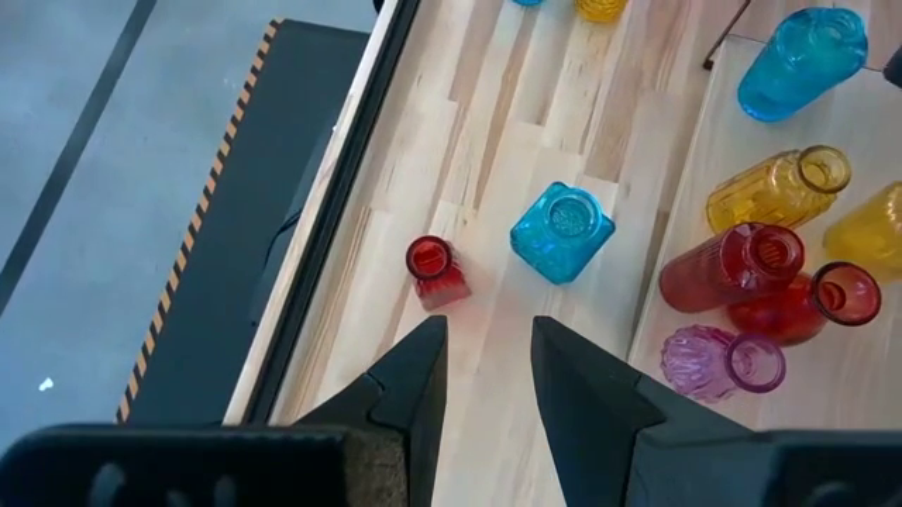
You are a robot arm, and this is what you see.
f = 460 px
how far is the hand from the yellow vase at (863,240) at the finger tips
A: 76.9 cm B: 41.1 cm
B: 41.1 cm
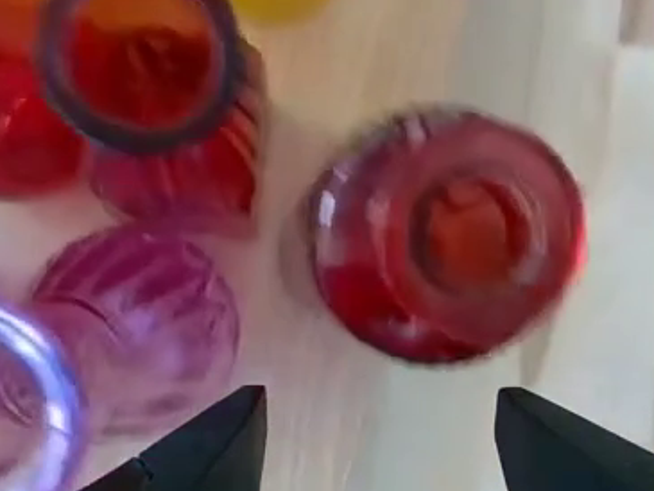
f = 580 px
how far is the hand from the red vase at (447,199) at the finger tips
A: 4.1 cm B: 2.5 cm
A: 4.1 cm
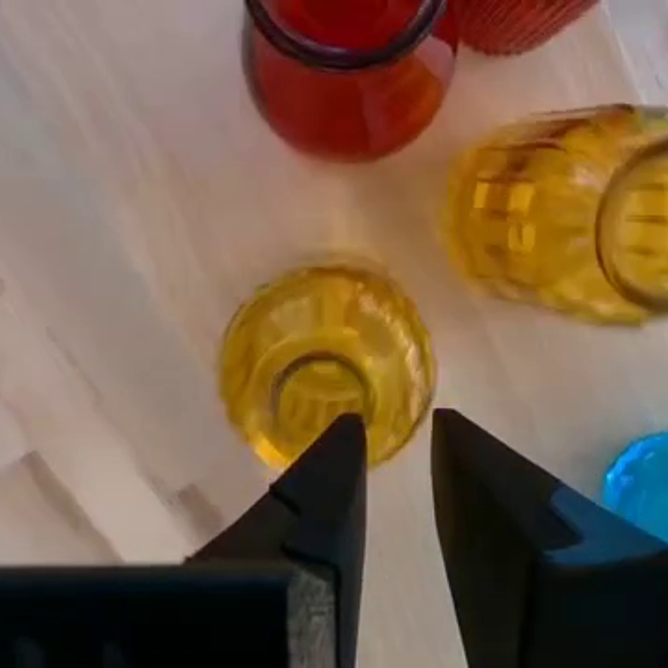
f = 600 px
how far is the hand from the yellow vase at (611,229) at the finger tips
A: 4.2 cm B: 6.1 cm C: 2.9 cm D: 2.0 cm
B: 6.1 cm
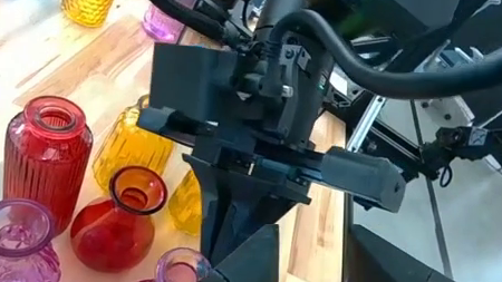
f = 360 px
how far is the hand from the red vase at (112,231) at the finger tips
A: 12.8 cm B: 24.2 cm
B: 24.2 cm
